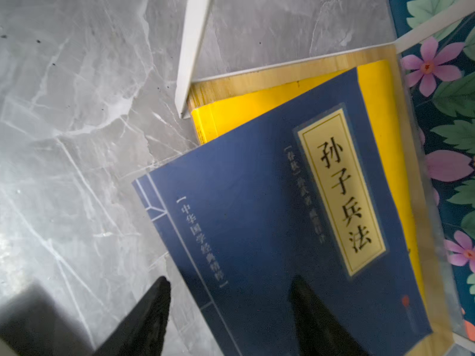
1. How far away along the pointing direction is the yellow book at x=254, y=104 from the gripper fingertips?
2.4 in
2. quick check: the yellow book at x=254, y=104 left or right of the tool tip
right
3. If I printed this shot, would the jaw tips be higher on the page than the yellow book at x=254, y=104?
no
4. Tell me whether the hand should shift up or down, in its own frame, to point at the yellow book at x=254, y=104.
up
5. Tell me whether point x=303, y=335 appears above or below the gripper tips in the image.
below
